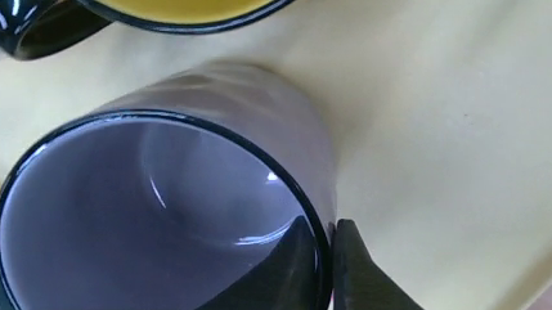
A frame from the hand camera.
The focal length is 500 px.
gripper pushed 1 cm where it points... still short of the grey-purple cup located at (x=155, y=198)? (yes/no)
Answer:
Yes
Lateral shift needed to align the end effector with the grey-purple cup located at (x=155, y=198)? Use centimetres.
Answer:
6.6 cm to the left
